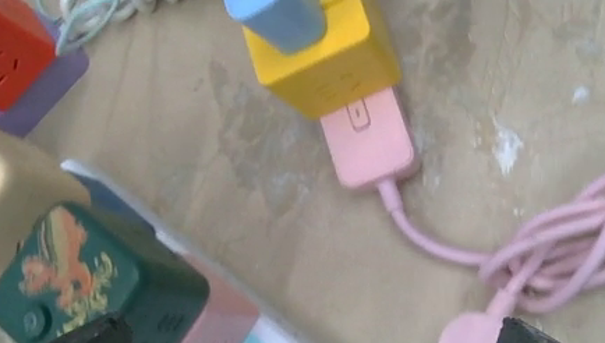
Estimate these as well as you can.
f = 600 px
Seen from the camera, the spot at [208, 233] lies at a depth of 38.1 cm.
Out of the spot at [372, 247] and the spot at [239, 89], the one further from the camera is the spot at [239, 89].
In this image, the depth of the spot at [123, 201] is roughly 37.3 cm.
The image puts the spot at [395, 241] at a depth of 33.6 cm.
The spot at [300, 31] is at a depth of 26.9 cm.
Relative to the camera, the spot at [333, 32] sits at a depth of 28.0 cm.
